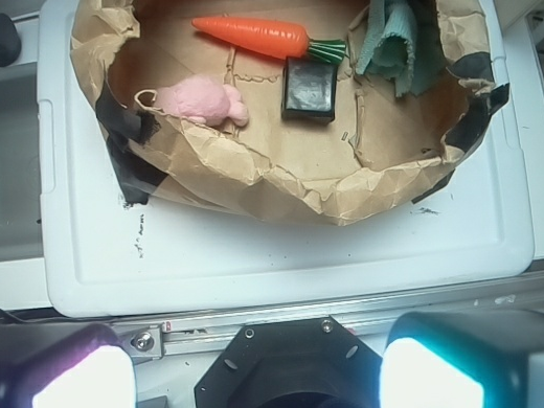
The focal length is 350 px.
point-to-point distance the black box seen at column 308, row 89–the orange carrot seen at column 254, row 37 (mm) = 61
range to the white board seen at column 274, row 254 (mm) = 281
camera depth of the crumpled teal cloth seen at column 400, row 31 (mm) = 239
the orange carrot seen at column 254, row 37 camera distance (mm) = 277
